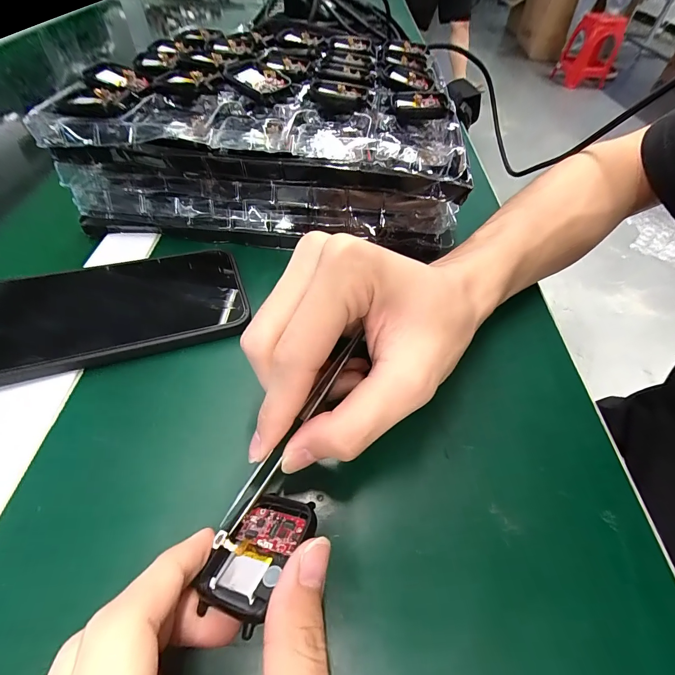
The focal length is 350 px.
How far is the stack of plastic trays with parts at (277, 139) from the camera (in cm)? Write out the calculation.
Opposite edges: (25, 116), (467, 153)
True span ~ 39.2 cm
Apparent span = sqrt((467 - 25)**2 + (153 - 116)**2) = 444 px
Depth = focal length * true span / apparent span = 350 * 39.2 / 444 = 30.9 cm
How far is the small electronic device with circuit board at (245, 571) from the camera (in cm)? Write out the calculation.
Opposite edges: (273, 493), (201, 615)
True span ~ 5.6 cm
Apparent span = sqrt((273 - 201)**2 + (615 - 493)**2) = 142 px
Depth = focal length * true span / apparent span = 350 * 5.6 / 142 = 13.8 cm
